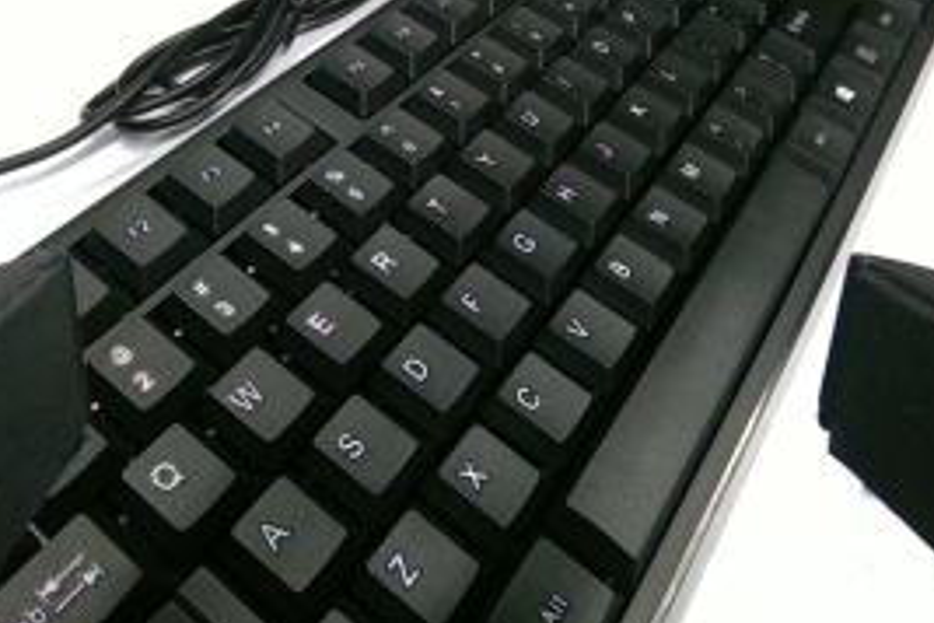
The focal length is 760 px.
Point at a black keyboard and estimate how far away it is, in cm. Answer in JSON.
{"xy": [449, 285], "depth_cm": 15.6}
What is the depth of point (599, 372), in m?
0.144
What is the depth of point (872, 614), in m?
0.139
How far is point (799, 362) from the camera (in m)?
0.172
